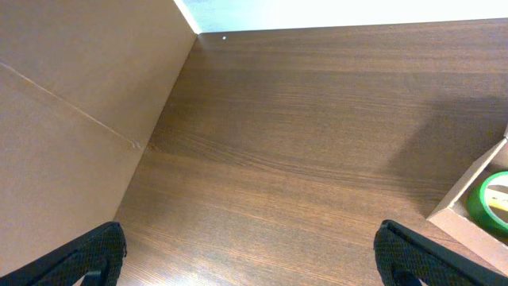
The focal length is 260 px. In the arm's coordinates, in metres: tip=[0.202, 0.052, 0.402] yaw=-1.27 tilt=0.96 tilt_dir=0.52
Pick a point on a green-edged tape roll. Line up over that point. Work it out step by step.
Green-edged tape roll: pixel (486, 218)
Going straight down, the gripper lands at: (325, 266)
Error right in the image: about 0.241 m
Error up in the image: about 0.062 m
Image right, in the arm's axes = (cos(yaw), sin(yaw)) = (cos(-1.27), sin(-1.27)) = (0.296, -0.955)
Image up, in the arm's axes = (-sin(yaw), cos(yaw)) = (0.955, 0.296)
Move = error right * image right + error up * image up = 0.241 * (0.296, -0.955) + 0.062 * (0.955, 0.296) = (0.131, -0.212) m
Goal = tip + move = (0.202, 0.052) + (0.131, -0.212) = (0.333, -0.160) m
Distance to move = sqrt(0.131^2 + (-0.212)^2) = 0.249 m
Already lined up (within 0.02 m)? 0.249 >= 0.02, so no
